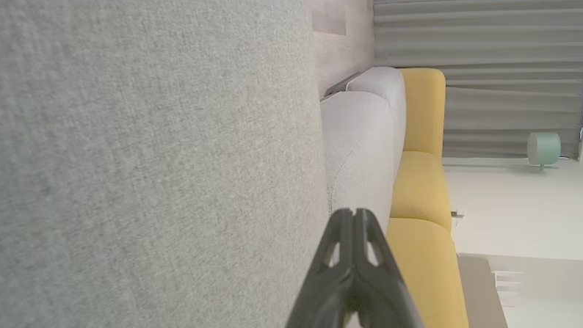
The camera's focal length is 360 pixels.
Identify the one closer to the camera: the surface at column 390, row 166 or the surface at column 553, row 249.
The surface at column 390, row 166
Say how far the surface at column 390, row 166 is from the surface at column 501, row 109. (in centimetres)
266 cm
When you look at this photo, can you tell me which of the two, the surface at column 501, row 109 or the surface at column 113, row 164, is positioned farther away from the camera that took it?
The surface at column 501, row 109
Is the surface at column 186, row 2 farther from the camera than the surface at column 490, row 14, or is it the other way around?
The surface at column 490, row 14
